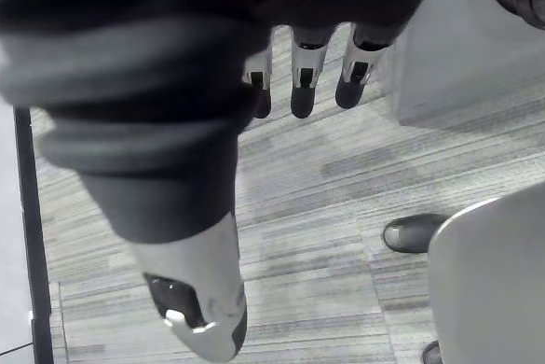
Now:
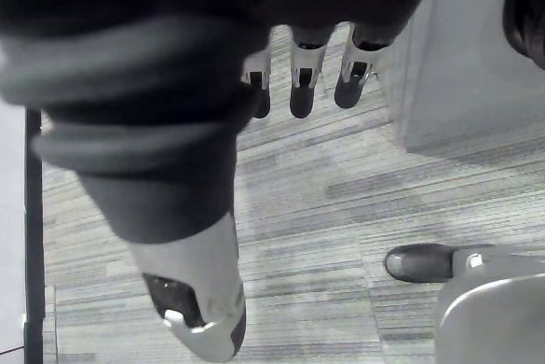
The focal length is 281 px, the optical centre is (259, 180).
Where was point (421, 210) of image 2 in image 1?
[416, 182]
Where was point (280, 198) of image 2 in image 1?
[277, 179]
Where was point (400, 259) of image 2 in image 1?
[397, 231]
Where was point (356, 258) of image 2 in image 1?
[355, 233]
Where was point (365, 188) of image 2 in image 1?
[361, 163]
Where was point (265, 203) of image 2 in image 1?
[262, 186]
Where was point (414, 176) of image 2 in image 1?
[408, 149]
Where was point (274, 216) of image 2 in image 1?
[272, 197]
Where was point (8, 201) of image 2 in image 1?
[5, 200]
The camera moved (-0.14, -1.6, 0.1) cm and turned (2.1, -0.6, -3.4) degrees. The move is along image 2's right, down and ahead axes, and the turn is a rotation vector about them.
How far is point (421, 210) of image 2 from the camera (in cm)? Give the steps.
Match in image 1: (416, 182)
Lens distortion: small
Without the rotation = (416, 182) rotated by (-2.1, 0.6, 3.4) degrees = (419, 202)
Parallax in y = 202 - 210 = -8 px, too small to triangulate
Depth ≈ 53.9 cm
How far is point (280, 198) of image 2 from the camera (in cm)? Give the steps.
Match in image 1: (277, 179)
Lens distortion: small
Without the rotation = (277, 179) rotated by (-2.1, 0.6, 3.4) degrees = (280, 190)
Parallax in y = 190 - 198 = -8 px, too small to triangulate
Depth ≈ 66.4 cm
